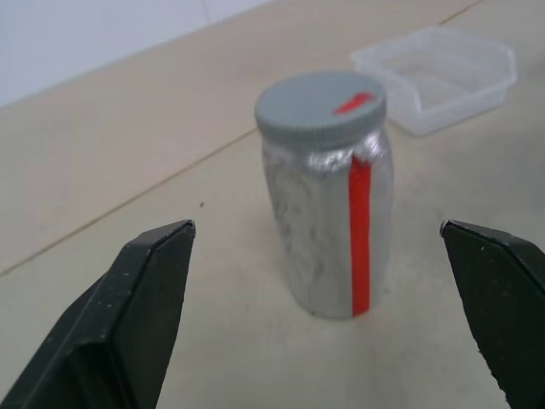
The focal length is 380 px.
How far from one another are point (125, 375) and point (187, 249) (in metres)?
0.04

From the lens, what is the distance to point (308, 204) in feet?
0.49

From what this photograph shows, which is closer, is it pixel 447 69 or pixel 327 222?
pixel 327 222

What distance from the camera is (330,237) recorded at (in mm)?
156

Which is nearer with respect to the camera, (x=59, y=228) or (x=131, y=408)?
(x=131, y=408)

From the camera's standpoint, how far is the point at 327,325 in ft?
0.58

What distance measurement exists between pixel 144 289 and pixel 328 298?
11.8 cm

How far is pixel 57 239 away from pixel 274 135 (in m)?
0.19

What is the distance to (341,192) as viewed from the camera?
144mm

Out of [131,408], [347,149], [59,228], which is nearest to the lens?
[131,408]

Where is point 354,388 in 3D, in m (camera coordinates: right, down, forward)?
(0.033, 0.075, 0.150)

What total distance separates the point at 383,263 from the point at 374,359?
0.04 m

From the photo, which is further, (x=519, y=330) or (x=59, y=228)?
(x=59, y=228)

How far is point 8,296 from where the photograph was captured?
0.22 metres

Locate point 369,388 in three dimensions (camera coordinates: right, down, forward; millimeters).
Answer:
(39, 74, 149)

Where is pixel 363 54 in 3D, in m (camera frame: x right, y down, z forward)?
(0.083, -0.137, 0.343)

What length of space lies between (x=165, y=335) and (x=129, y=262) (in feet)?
0.06

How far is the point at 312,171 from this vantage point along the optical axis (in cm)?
14.1

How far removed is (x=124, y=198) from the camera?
0.919 feet

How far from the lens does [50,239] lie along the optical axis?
25.8cm

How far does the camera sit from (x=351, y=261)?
162mm

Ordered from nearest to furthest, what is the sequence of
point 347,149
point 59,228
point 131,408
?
point 131,408, point 347,149, point 59,228

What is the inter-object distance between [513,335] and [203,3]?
0.68 m
